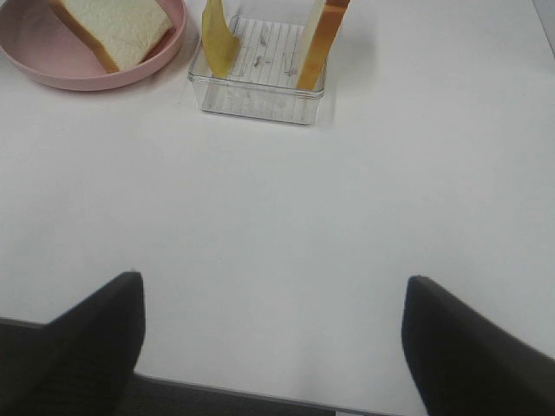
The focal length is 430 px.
Prompt: Is the bread at 122,30 to the gripper's left or to its right?
Response: Left

Prompt: Which vertical way does the arm shift, in its camera's picture, to aim straight at the bread at 122,30?
Response: Up

Prompt: Forward distance along the gripper's pointing direction, fingertips to the bread at 122,30? A rough figure will do. Say it as you would aloud.
Response: Forty centimetres

